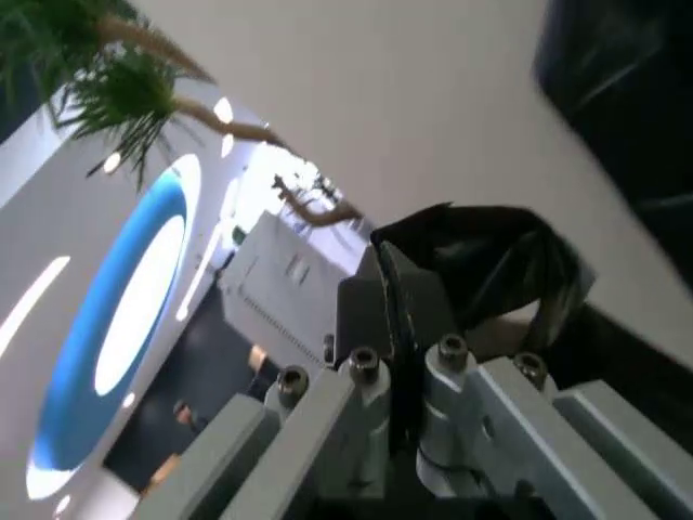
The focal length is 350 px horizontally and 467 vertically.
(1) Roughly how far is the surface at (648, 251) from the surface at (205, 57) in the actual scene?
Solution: Approximately 0.839 m
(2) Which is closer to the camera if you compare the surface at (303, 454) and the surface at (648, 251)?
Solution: The surface at (303, 454)
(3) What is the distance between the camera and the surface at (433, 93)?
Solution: Approximately 0.531 m
